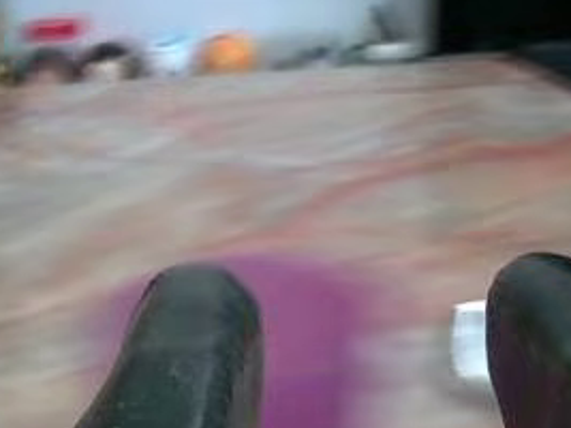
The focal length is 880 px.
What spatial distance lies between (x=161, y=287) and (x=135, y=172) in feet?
1.777

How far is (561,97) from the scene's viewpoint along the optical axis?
2.723 ft

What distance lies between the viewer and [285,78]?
93.7 centimetres

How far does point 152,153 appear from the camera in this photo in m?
0.683

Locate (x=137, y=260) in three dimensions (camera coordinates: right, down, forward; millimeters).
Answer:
(-80, 26, 476)

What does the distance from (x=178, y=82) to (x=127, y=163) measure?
296mm

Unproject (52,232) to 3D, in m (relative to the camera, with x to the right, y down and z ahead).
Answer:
(-0.139, 0.011, 0.523)

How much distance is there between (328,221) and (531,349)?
426mm

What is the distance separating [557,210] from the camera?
0.513 meters

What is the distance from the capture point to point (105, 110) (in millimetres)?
858

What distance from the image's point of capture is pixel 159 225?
0.524 m

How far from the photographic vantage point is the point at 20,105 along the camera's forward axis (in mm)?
880

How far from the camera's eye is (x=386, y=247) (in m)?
0.472

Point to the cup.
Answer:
[306,394]
